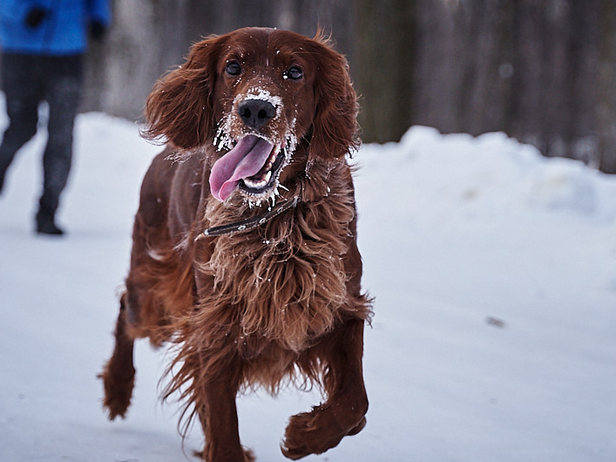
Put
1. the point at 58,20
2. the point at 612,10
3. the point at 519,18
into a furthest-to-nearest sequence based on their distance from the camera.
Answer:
the point at 519,18 → the point at 612,10 → the point at 58,20

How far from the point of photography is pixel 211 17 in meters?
22.5

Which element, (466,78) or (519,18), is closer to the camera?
(519,18)

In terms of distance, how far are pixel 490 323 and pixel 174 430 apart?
1987 mm

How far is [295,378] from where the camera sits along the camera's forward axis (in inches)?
94.9

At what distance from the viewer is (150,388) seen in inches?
128

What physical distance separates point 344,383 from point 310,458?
0.54 m

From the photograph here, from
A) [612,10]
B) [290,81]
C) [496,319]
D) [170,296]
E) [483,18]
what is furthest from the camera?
[483,18]

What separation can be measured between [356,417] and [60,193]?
389 centimetres

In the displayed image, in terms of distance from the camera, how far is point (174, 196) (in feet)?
8.94

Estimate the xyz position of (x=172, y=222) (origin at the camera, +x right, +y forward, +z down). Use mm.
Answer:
(-475, 2754, -30)

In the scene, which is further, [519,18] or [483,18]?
[483,18]

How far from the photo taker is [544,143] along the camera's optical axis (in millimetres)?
27926

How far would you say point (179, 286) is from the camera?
2.59 m

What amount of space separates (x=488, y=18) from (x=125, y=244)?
25.9 metres

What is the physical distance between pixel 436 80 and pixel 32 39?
3717 centimetres

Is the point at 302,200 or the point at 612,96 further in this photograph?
the point at 612,96

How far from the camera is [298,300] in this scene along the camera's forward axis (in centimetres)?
217

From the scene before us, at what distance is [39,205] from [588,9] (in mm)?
21761

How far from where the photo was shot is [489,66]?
69.7ft

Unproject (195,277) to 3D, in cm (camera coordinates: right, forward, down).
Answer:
(-33, 235, 14)

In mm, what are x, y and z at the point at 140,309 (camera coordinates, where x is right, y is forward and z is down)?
(-586, 2785, 271)

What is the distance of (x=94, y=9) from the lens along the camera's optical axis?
5661 millimetres
